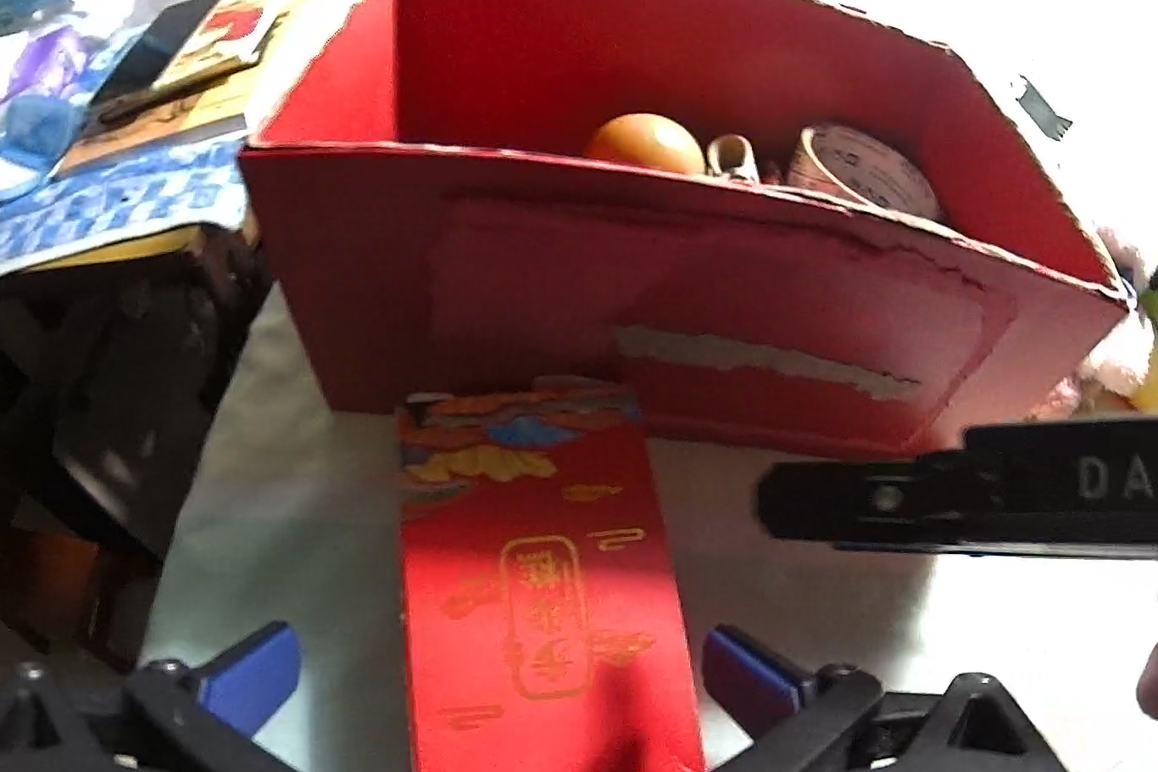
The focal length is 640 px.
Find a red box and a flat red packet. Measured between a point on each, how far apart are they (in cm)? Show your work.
Red box: pixel (657, 320), depth ~ 18.7 cm
Flat red packet: pixel (542, 590), depth ~ 18.1 cm
Offset across the image ~ 8.8 cm
Depth offset = 18.7 - 18.1 = 0.6 cm
Distance = sqrt(offset across the image**2 + depth offset**2) = sqrt(8.8**2 + 0.6**2) = 8.8 cm
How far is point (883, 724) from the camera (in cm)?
8.2
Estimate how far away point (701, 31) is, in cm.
24.9
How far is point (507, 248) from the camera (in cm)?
16.7
